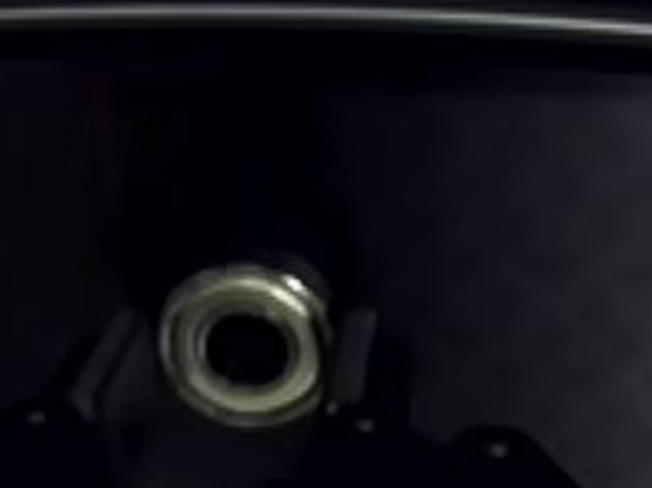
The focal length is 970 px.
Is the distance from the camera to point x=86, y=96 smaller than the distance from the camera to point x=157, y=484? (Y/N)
Y.

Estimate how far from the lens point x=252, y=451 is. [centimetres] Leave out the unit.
19.7

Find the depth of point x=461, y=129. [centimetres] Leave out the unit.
16.8

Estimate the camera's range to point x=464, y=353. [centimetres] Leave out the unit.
18.5

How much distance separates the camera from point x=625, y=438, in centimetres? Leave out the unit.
19.1

